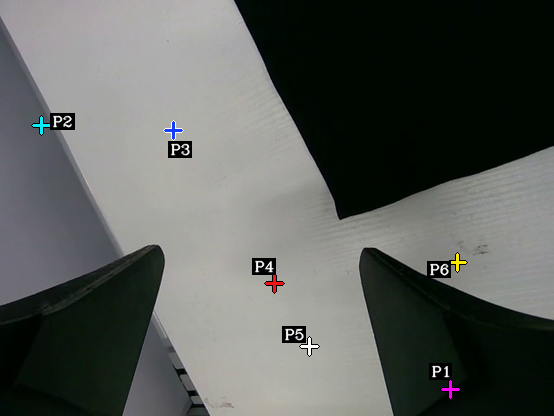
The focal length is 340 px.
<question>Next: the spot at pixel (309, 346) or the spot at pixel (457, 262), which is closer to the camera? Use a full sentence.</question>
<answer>Of the spot at pixel (309, 346) and the spot at pixel (457, 262), nearest the camera position is the spot at pixel (457, 262).</answer>
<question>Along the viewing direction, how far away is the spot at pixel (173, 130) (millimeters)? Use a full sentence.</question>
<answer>From the look of it, the spot at pixel (173, 130) is 258 mm from the camera.</answer>
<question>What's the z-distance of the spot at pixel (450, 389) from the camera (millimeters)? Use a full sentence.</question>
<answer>From the look of it, the spot at pixel (450, 389) is 74 mm from the camera.</answer>
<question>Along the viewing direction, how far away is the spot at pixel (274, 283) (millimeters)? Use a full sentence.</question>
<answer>The estimated depth of the spot at pixel (274, 283) from the camera is 269 mm.</answer>
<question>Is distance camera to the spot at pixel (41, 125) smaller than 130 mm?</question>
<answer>no</answer>
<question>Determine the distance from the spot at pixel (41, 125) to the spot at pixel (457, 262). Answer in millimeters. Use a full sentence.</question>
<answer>The spot at pixel (41, 125) and the spot at pixel (457, 262) sit about 377 mm from each other.</answer>
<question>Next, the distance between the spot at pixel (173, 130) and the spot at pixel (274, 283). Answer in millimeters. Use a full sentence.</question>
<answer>The 3D distance between the spot at pixel (173, 130) and the spot at pixel (274, 283) comes to 143 mm.</answer>
